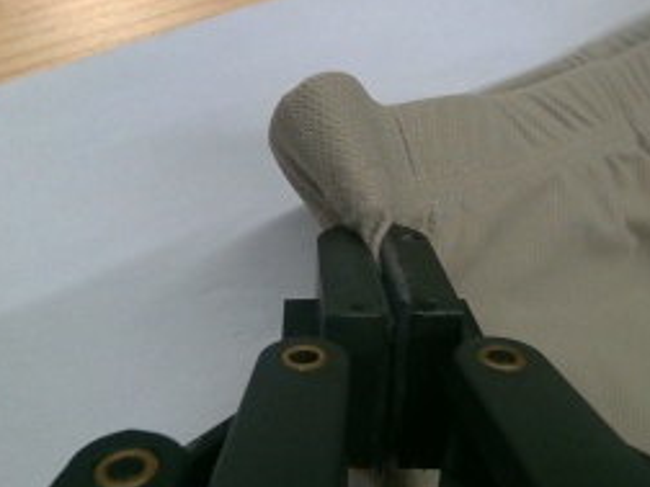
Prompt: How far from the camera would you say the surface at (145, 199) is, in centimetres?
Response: About 14 centimetres.

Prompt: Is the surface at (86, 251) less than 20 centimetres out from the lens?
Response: Yes.

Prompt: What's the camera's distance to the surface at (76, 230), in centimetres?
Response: About 13 centimetres.

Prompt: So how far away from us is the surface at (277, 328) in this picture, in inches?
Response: About 5 inches.

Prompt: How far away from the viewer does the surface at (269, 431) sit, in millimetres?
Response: About 60 millimetres.

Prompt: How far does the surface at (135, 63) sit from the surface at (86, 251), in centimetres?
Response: About 6 centimetres.

